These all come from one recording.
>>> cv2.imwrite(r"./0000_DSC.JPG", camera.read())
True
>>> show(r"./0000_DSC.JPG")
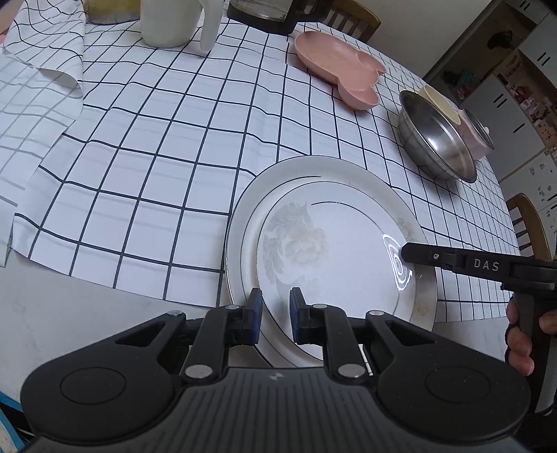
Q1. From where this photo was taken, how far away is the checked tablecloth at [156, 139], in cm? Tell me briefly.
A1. Looks like 22.0 cm.

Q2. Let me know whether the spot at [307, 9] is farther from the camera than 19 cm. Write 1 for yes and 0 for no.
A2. 1

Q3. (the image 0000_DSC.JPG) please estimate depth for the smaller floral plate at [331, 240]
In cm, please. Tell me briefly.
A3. That's 20.9 cm.

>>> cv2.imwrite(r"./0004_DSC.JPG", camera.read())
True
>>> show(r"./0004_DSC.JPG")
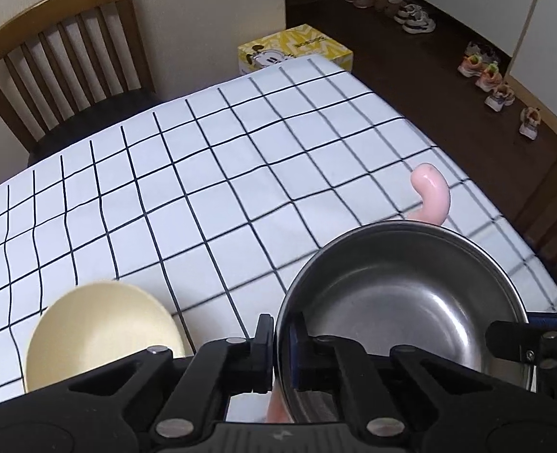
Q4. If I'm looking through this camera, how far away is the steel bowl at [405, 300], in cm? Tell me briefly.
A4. Roughly 17.4 cm.

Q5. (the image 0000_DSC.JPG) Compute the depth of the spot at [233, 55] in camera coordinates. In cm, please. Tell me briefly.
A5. The depth is 31.5 cm.

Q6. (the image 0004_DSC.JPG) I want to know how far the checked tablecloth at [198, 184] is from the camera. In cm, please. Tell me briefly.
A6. Depth: 31.6 cm.

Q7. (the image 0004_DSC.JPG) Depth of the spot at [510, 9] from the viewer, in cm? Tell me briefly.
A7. I'd say 127.5 cm.

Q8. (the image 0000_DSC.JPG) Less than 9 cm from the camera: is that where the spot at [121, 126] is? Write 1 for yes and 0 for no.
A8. 0

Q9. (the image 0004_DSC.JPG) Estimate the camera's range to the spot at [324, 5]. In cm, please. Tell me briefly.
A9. 204.4 cm, roughly.

